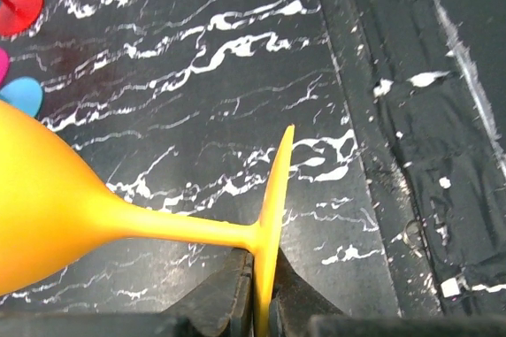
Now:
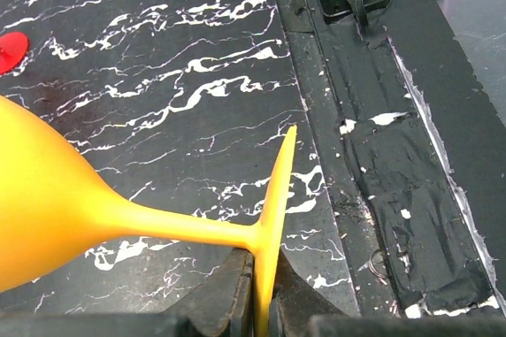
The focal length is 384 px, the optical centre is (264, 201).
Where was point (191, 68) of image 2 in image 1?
[213, 25]
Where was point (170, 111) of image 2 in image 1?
[192, 71]
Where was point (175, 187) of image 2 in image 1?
[199, 152]
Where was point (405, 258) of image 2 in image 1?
[443, 230]
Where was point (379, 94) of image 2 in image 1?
[418, 51]
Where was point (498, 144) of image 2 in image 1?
out of view
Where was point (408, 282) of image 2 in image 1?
[445, 255]
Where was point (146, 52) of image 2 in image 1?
[165, 8]
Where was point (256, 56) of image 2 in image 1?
[284, 11]
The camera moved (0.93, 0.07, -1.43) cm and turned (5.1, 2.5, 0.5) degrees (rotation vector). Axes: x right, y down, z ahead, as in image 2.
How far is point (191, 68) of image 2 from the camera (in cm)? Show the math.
In image 1: (213, 25)
Lens distortion: small
Corrected for the turn = (213, 25) rotated by (-5.1, -2.5, -0.5) degrees = (197, 64)
Shift in x = 197 - 191 = 6 px, too small to triangulate
Depth ~ 41.1 cm
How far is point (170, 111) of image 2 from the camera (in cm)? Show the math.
In image 1: (192, 71)
Lens distortion: small
Corrected for the turn = (192, 71) rotated by (-5.1, -2.5, -0.5) degrees = (176, 108)
Shift in x = 176 - 170 = 6 px, too small to triangulate
Depth ~ 39.3 cm
